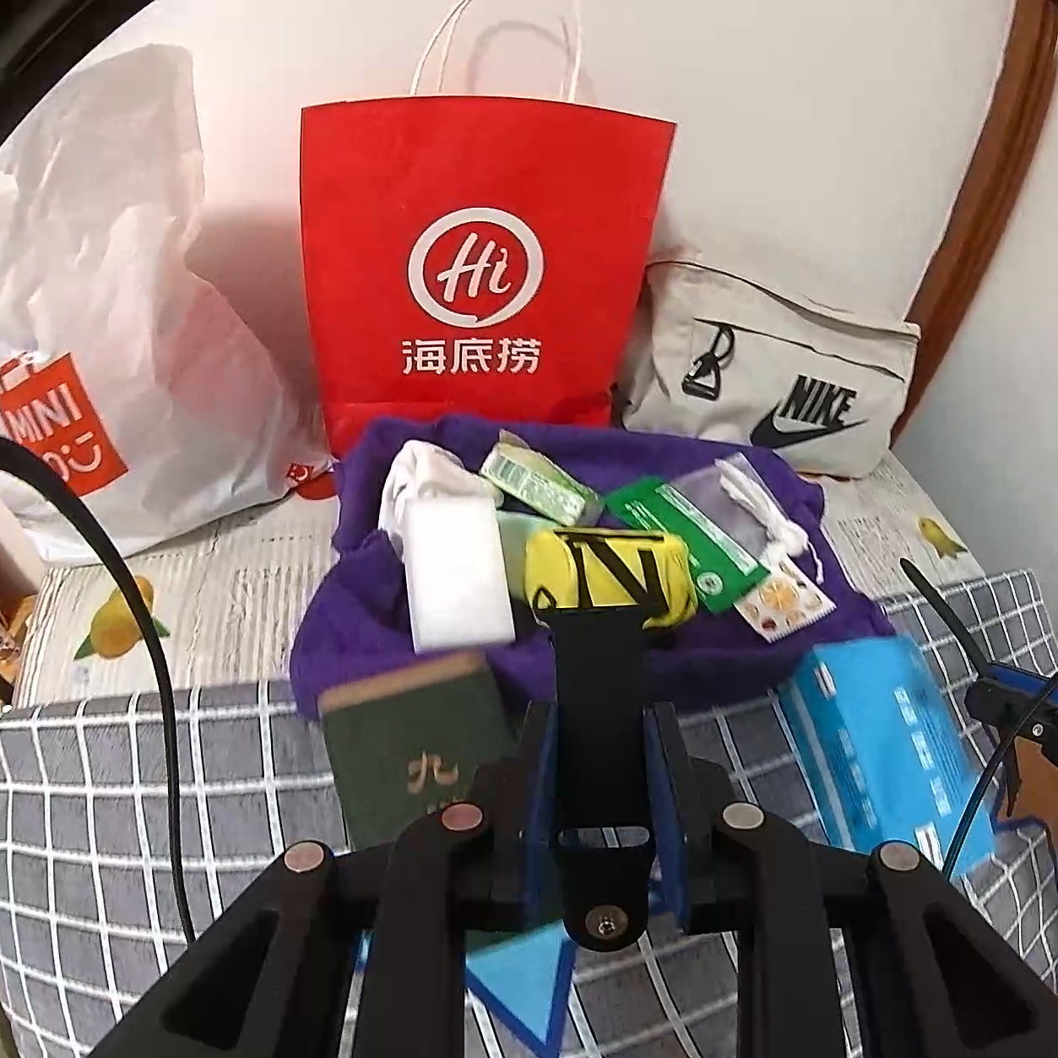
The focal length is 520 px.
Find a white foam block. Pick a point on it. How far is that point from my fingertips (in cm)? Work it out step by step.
Where the fingertips would meet: pixel (596, 720), depth ≈ 13.1 cm
White foam block: pixel (454, 558), depth ≈ 25.6 cm
Ahead = object depth − fingertip depth = 25.6 − 13.1 = 12.5 cm
Right of the fingertips ≈ -7.2 cm
Down from the fingertips ≈ -4.8 cm
Straight-line distance = √(ahead² + right² + down²) = √(12.5² + (-7.2)² + (-4.8)²) = 15.2 cm
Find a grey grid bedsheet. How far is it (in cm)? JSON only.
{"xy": [632, 1015], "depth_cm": 17.9}
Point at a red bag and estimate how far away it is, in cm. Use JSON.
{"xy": [478, 234], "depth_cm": 25.5}
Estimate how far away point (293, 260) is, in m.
0.31
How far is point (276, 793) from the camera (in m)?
0.20
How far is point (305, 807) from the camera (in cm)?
20.6
